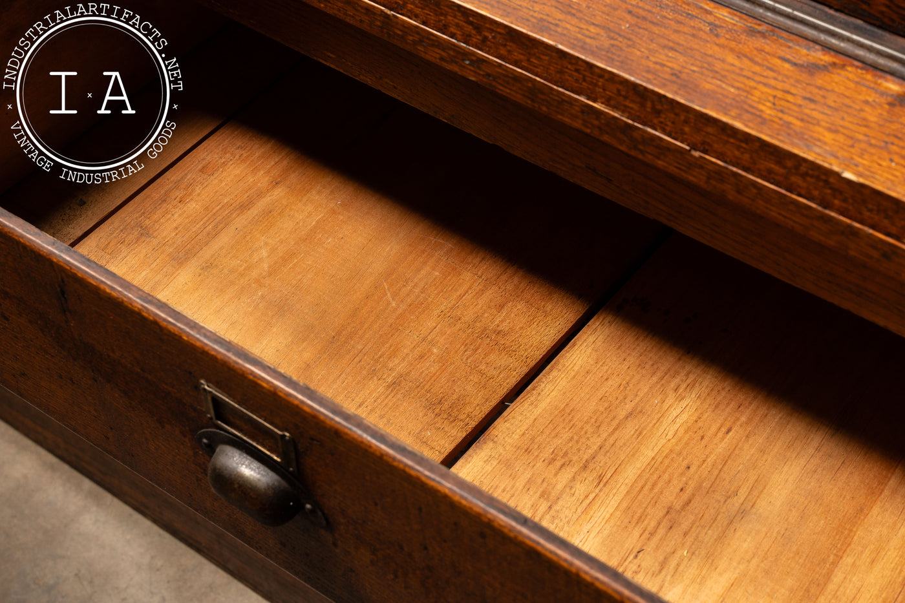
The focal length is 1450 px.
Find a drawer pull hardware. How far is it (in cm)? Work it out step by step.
Location: (253, 465)
Edges: (202, 381), (321, 526)
Size in pixels = √((321 − 202)² + (526 − 381)²) = 188 px
Physical size ≈ 9.0 cm
Distance from the camera = focal length × physical size ÷ size in pixels = 1450 × 9.0 ÷ 188 = 69.4 cm
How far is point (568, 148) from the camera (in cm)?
71.8
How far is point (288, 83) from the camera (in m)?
0.917
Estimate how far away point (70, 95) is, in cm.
87.9
